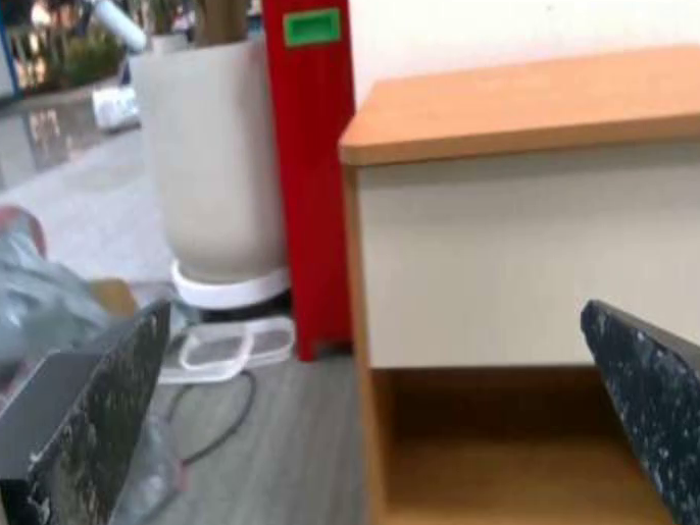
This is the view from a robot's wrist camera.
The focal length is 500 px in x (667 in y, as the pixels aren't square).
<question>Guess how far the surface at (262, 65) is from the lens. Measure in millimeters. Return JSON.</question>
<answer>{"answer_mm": 1029}</answer>
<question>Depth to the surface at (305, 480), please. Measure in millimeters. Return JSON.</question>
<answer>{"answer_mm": 778}</answer>
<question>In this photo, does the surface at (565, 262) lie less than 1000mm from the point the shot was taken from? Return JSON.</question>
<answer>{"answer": true}</answer>
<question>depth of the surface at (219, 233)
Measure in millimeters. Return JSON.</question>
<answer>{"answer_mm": 1086}</answer>
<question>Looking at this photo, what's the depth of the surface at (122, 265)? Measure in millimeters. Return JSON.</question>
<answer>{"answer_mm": 1631}</answer>
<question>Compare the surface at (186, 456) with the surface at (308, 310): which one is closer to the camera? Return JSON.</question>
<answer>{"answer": "surface at (186, 456)"}</answer>
